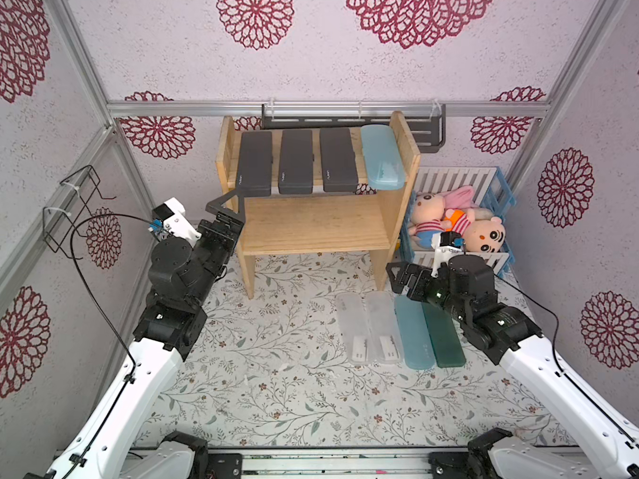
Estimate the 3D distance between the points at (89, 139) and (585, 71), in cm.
124.7
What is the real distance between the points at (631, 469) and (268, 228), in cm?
77.9
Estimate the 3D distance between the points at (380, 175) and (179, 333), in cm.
46.7
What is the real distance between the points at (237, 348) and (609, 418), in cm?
75.7
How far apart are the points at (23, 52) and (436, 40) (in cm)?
88.9
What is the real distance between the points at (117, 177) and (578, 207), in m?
1.270
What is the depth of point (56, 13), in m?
0.758
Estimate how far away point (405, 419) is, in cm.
83.1
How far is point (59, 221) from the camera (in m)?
0.750
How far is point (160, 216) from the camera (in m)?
0.588
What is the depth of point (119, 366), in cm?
93.2
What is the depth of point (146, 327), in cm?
50.7
